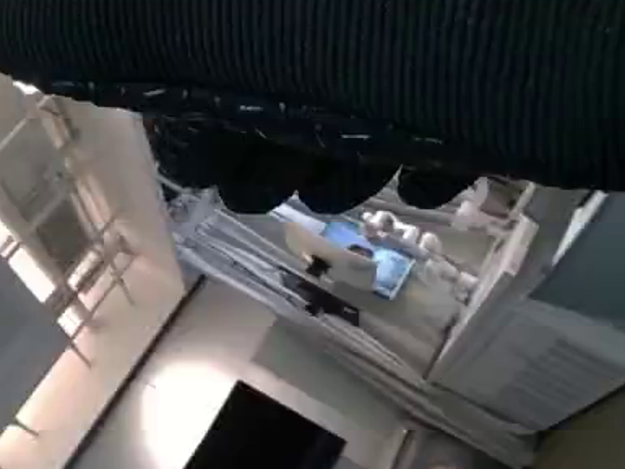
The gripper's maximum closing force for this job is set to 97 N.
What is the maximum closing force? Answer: The maximum closing force is 97 N.
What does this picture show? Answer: A tilted, blurry view of a room with pale walls, a cluttered surface with white and blue items, and dark ribbed material across the top.
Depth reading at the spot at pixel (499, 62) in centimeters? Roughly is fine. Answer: 7
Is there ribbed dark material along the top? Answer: Yes, there is
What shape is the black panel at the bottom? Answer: Flat and rectangular
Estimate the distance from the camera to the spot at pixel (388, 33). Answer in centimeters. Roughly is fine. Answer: 7
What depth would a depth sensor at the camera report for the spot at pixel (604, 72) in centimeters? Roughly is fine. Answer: 6
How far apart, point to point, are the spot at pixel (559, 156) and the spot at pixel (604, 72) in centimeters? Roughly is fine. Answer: 1
